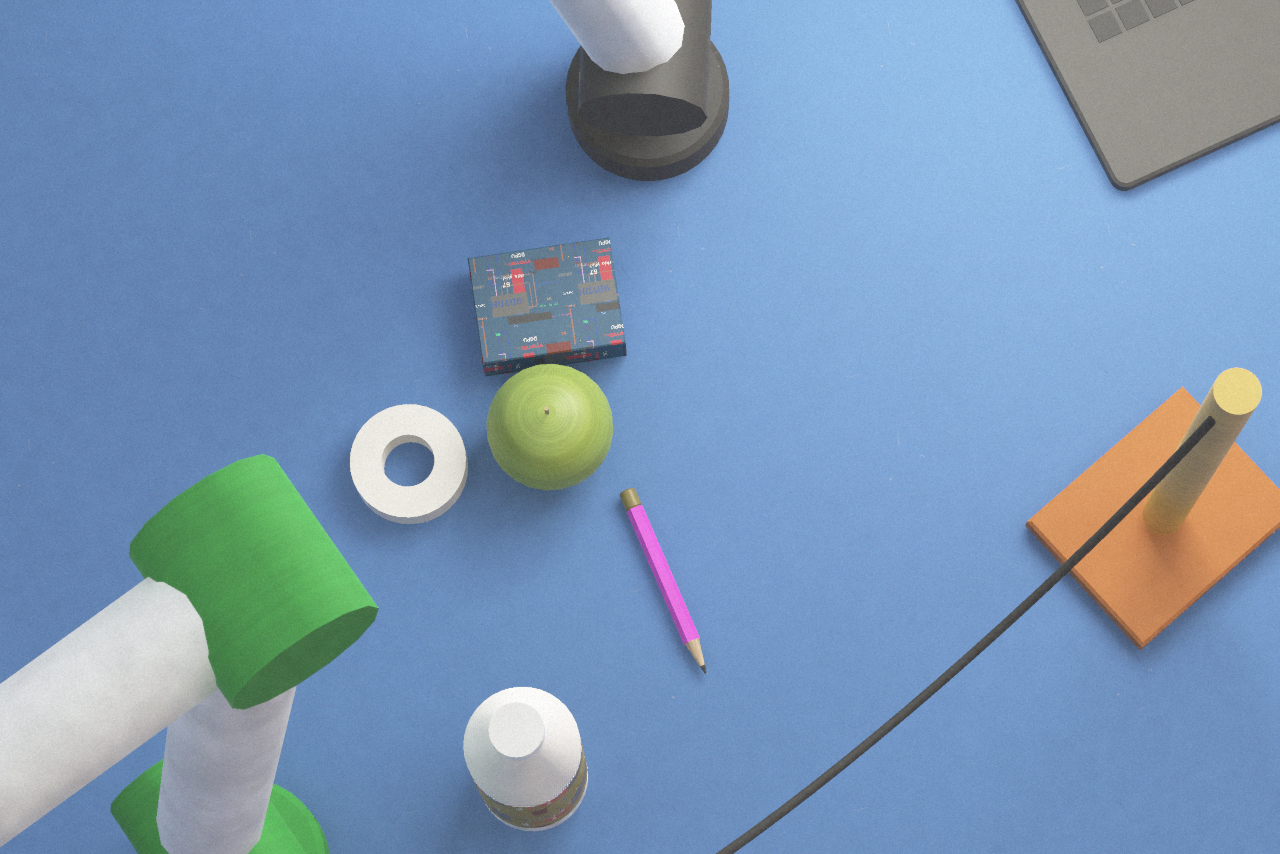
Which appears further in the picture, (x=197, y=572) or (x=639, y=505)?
(x=639, y=505)

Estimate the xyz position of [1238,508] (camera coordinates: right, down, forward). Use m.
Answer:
(0.356, 0.048, 2.004)

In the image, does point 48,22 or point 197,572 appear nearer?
point 197,572

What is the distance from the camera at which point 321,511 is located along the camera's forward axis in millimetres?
2031

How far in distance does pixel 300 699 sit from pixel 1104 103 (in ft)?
2.002

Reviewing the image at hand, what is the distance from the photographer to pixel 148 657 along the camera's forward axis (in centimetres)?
140.1

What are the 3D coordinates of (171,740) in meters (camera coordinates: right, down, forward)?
(-0.226, 0.151, 1.622)

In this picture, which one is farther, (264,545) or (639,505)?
(639,505)

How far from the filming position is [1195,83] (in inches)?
81.60

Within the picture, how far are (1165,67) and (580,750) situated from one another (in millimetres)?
573

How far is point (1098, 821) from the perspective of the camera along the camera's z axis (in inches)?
77.80

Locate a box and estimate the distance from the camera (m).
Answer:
(547, 306), 2.027 m

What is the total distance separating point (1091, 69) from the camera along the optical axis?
207.6 centimetres

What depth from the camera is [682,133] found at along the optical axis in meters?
2.047

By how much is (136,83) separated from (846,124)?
1.452 ft

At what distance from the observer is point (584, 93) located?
1.966 m

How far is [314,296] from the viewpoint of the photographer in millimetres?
2063

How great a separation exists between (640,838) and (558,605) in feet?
0.485
